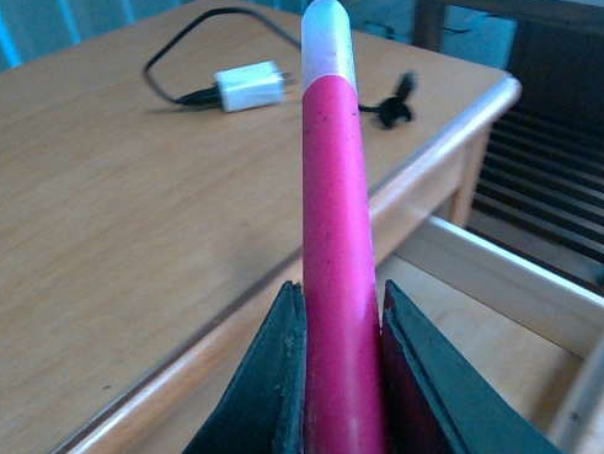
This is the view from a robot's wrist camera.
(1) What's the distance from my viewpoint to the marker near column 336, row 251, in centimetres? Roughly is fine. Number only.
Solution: 10
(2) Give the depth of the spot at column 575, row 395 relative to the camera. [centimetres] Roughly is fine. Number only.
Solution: 33
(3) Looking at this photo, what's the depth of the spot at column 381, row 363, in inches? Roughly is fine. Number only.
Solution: 3
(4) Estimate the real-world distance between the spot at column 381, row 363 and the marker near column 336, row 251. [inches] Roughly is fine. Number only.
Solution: 1
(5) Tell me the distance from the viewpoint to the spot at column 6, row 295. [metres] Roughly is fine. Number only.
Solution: 0.25
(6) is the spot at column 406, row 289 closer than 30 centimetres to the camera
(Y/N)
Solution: N
